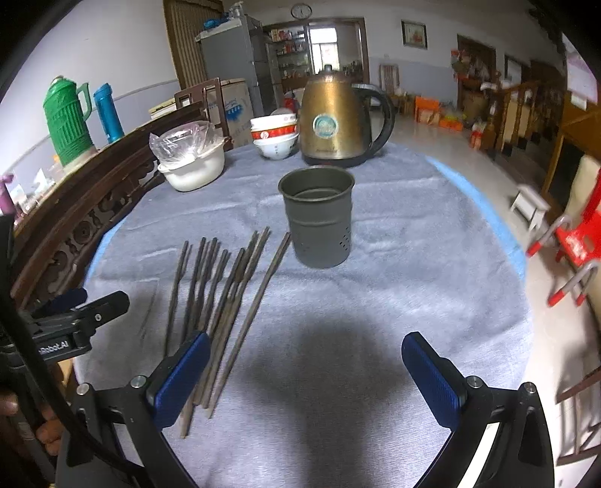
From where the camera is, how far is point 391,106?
378mm

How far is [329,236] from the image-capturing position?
0.248 m

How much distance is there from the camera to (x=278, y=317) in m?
0.245

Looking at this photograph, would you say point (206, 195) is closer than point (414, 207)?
No

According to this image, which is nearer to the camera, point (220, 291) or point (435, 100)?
point (220, 291)

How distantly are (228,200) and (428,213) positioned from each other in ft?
1.221

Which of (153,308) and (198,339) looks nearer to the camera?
(198,339)

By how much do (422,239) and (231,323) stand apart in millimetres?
275

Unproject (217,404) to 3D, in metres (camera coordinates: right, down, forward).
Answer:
(-0.084, 0.135, 0.184)

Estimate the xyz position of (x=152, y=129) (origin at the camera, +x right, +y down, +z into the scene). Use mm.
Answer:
(-495, -443, 538)

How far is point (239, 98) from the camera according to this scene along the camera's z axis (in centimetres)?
181.1

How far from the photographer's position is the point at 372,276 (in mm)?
267

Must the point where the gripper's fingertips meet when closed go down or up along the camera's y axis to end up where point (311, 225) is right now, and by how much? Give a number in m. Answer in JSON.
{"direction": "up", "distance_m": 0.077}

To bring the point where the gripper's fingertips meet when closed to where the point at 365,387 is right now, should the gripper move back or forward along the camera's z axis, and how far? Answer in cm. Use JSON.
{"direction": "forward", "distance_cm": 5.4}

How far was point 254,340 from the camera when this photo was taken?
0.228 meters

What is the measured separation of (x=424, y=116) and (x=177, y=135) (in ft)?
13.393

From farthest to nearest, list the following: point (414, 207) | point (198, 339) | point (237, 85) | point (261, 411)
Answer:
point (237, 85) > point (414, 207) > point (261, 411) > point (198, 339)

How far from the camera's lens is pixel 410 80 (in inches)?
113.16

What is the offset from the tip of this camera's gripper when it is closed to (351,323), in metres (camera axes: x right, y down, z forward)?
(0.047, 0.023, 0.101)

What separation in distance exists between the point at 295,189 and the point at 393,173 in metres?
0.292

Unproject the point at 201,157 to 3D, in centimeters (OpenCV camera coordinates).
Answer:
(-22.9, -23.9, 44.0)

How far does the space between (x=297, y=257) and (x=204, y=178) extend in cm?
36.2

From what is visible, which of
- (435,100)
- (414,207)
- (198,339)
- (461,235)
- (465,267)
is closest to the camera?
(198,339)

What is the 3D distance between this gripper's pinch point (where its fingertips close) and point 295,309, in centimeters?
12.1

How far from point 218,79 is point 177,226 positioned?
1448 millimetres

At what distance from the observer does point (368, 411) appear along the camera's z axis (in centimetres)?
16.7

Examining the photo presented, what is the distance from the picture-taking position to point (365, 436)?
0.152m
